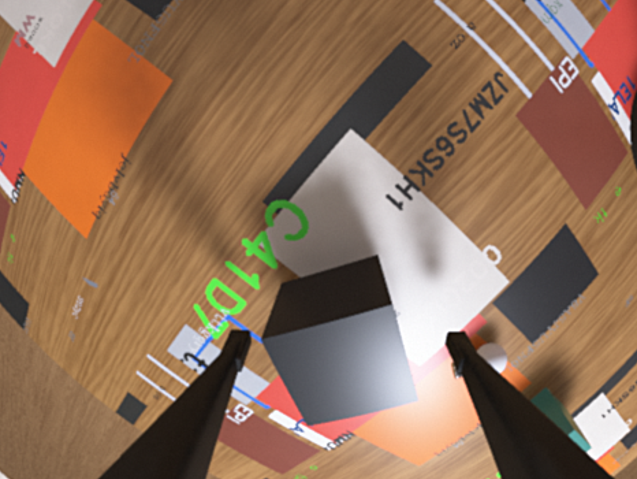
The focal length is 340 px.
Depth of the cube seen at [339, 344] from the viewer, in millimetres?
Close to 136 mm.
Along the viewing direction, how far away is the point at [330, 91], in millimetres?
It's about 158 mm away.
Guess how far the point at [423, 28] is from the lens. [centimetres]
Depth: 14.4 cm.
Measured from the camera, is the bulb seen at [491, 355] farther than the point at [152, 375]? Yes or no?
No
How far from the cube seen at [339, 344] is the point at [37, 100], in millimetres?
It comes to 242 mm.
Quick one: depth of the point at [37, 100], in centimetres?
Approximately 16.4 cm.
